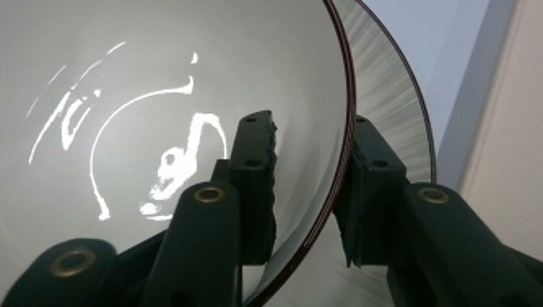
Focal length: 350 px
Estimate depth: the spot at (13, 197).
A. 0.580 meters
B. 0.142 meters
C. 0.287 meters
B

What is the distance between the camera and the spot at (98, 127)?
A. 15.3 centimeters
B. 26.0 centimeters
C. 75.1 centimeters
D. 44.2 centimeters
A

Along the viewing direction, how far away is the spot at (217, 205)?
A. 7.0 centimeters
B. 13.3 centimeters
A

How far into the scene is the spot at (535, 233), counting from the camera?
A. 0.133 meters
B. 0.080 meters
A

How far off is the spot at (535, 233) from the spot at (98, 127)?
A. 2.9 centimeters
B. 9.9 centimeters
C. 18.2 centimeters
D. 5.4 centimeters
C

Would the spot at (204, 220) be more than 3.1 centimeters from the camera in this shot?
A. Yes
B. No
A

